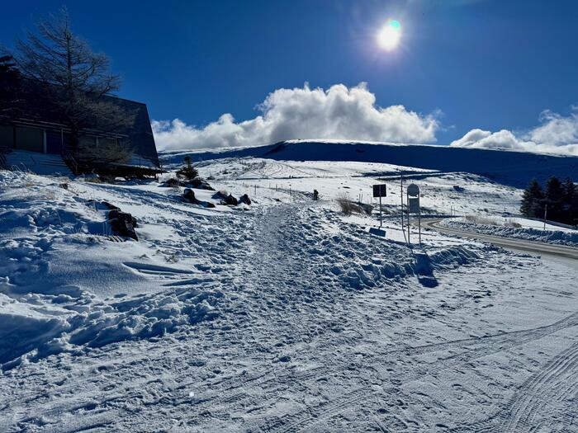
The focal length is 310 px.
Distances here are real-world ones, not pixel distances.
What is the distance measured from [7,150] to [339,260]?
22411 millimetres

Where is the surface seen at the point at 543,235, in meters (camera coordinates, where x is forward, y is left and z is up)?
(21.31, -17.49, -1.30)

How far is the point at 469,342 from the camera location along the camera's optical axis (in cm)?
493

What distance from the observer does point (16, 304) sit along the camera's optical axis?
16.9 ft

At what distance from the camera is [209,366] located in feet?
13.3

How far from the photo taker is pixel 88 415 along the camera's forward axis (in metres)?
3.13

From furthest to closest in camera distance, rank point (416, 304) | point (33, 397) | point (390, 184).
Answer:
point (390, 184), point (416, 304), point (33, 397)

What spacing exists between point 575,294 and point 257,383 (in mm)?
8511

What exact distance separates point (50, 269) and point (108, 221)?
268 centimetres

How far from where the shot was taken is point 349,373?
401 cm

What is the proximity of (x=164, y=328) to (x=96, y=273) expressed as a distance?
246 cm

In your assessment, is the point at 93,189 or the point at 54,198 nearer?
the point at 54,198

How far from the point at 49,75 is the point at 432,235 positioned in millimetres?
25755

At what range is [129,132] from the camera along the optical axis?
1054 inches

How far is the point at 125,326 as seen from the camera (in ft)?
16.2

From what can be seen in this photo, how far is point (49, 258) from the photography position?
6504mm

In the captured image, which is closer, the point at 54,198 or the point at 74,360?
the point at 74,360

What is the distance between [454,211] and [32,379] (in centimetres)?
5580

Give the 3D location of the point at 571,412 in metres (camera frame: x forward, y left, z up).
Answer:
(3.35, -3.06, -2.12)

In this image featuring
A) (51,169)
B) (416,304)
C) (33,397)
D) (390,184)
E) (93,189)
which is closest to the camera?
(33,397)

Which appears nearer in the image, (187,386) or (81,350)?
(187,386)

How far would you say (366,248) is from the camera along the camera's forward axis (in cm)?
1122

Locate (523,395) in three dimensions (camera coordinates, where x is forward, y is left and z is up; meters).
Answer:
(3.63, -2.75, -2.10)
